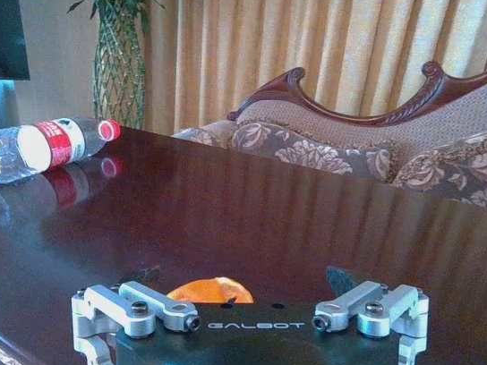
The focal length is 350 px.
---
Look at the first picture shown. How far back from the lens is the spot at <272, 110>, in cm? 172.3
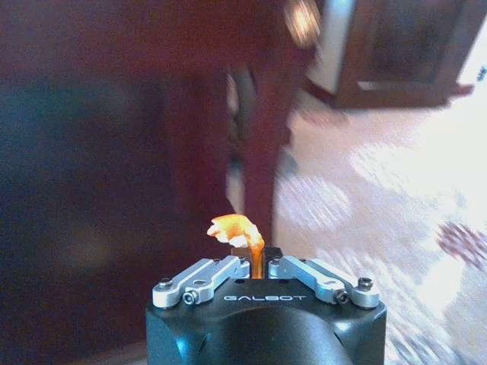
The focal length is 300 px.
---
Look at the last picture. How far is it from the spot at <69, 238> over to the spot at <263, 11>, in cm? 65.9
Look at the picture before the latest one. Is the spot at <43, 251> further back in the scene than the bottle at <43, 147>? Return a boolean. false
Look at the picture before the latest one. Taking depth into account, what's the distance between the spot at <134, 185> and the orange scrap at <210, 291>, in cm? 25.1
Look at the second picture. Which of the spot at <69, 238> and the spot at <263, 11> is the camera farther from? spot at <69, 238>
